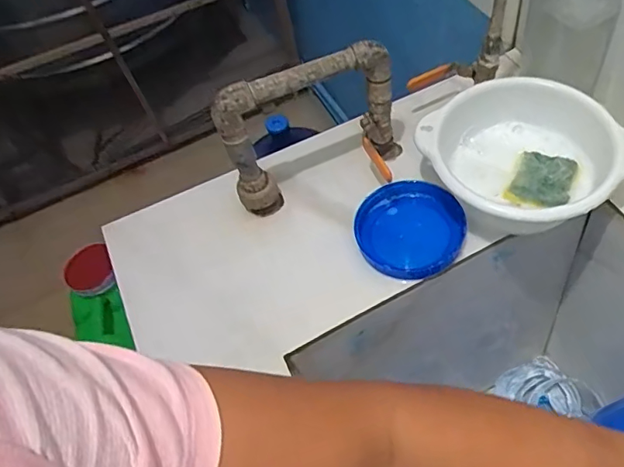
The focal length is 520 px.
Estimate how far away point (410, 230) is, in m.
0.580
